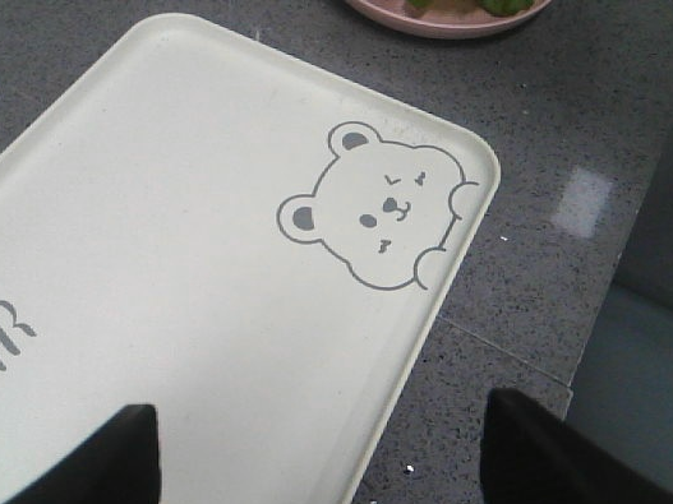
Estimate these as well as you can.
Q1. Where, left or right, would the pink plate at x=441, y=22 be in a left-right mirrored copy of the picture? Format: JSON
A1. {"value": "left"}

Q2. For a narrow frame that holds only half the photo, right or left, which half should go in so the tray at x=222, y=239 is included? Format: JSON
A2. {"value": "left"}

